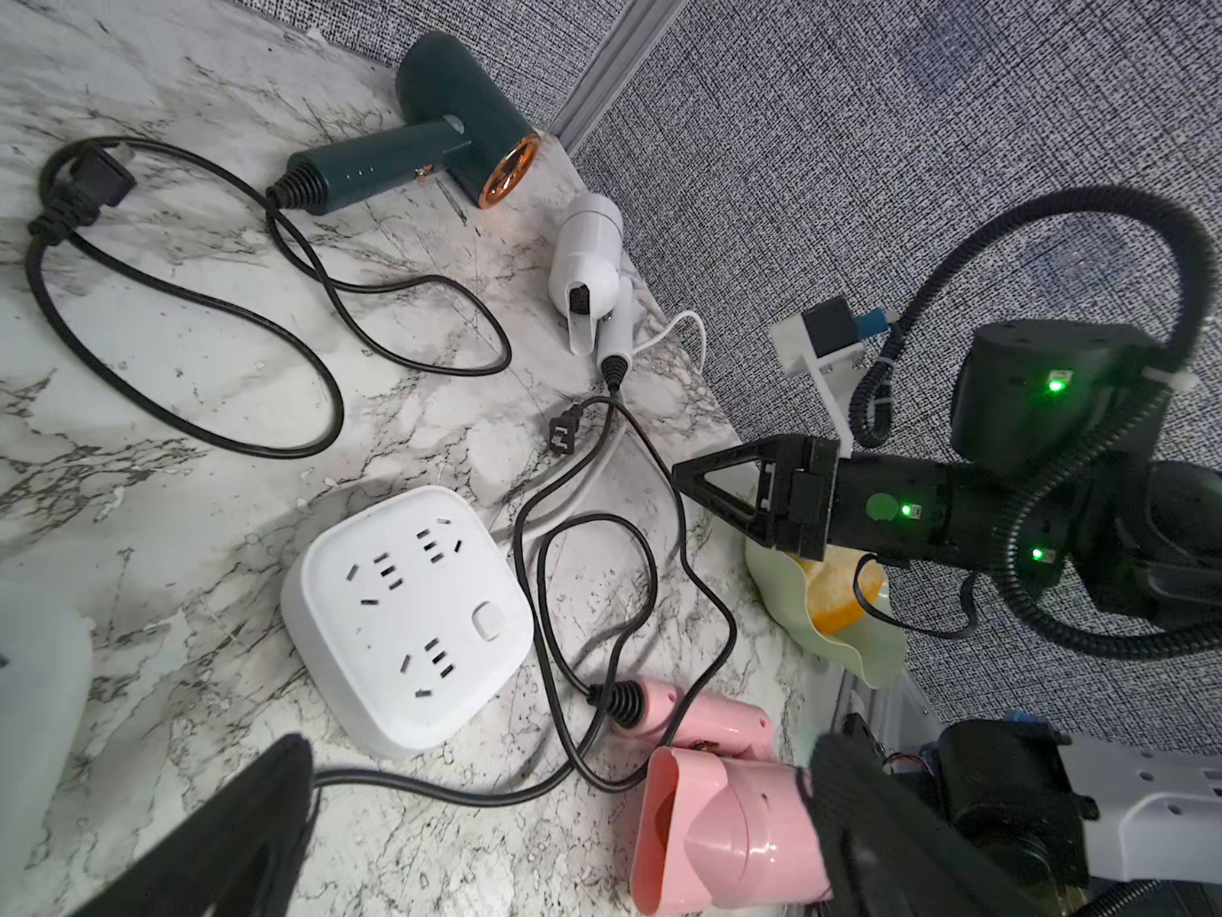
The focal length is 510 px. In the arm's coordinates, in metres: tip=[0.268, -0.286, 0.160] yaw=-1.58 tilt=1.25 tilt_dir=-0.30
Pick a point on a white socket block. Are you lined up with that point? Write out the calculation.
White socket block: pixel (406, 613)
Spot straight below the gripper: (289, 828)
Gap right in the picture ≈ 0.016 m
Gap up in the picture ≈ 0.070 m
Picture right, in the arm's axes = (cos(yaw), sin(yaw)) = (cos(-1.58), sin(-1.58)) = (-0.009, -1.000)
Picture up, in the arm's axes = (-sin(yaw), cos(yaw)) = (1.000, -0.009)
Move = gap right × picture right + gap up × picture up = 0.016 × (-0.009, -1.000) + 0.070 × (1.000, -0.009) = (0.070, -0.017) m
New position = tip + move = (0.268, -0.286) + (0.070, -0.017) = (0.338, -0.303) m
Length of the move = √(0.070² + (-0.017)²) = 0.072 m
Lined up (within 0.02 m)? 0.072 ≥ 0.02, so no
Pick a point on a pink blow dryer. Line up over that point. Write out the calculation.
Pink blow dryer: pixel (727, 835)
Spot straight below the gripper: (289, 828)
Gap right in the picture ≈ 0.192 m
Gap up in the picture ≈ 0.004 m
Picture right, in the arm's axes = (cos(yaw), sin(yaw)) = (cos(-1.58), sin(-1.58)) = (-0.009, -1.000)
Picture up, in the arm's axes = (-sin(yaw), cos(yaw)) = (1.000, -0.009)
Move = gap right × picture right + gap up × picture up = 0.192 × (-0.009, -1.000) + 0.004 × (1.000, -0.009) = (0.002, -0.192) m
New position = tip + move = (0.268, -0.286) + (0.002, -0.192) = (0.270, -0.478) m
Length of the move = √(0.002² + (-0.192)²) = 0.192 m
Lined up to begin with (within 0.02 m)? 0.192 ≥ 0.02, so no
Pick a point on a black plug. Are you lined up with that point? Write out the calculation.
Black plug: pixel (95, 186)
Spot straight below the gripper: (289, 828)
Gap right in the picture ≈ -0.154 m
Gap up in the picture ≈ 0.209 m
Picture right, in the arm's axes = (cos(yaw), sin(yaw)) = (cos(-1.58), sin(-1.58)) = (-0.009, -1.000)
Picture up, in the arm's axes = (-sin(yaw), cos(yaw)) = (1.000, -0.009)
Move = gap right × picture right + gap up × picture up = -0.154 × (-0.009, -1.000) + 0.209 × (1.000, -0.009) = (0.210, 0.152) m
New position = tip + move = (0.268, -0.286) + (0.210, 0.152) = (0.478, -0.134) m
Length of the move = √(0.210² + 0.152²) = 0.259 m
Lined up (within 0.02 m)? 0.259 ≥ 0.02, so no
